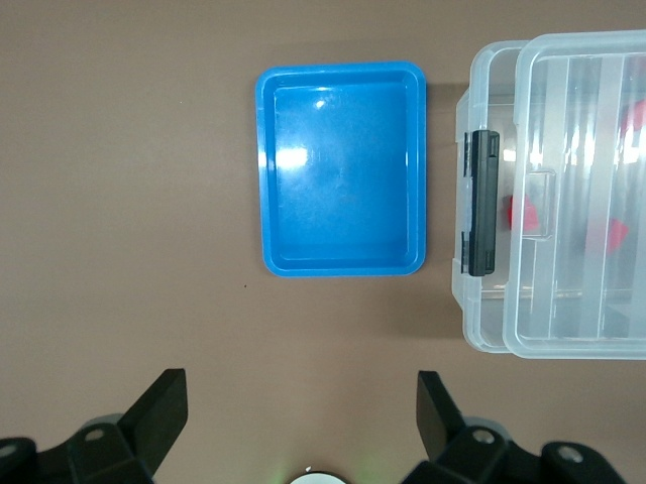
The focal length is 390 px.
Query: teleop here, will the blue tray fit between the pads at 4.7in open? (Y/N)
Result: N
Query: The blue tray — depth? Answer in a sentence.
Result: Relative to the camera, the blue tray sits at a depth of 25in.
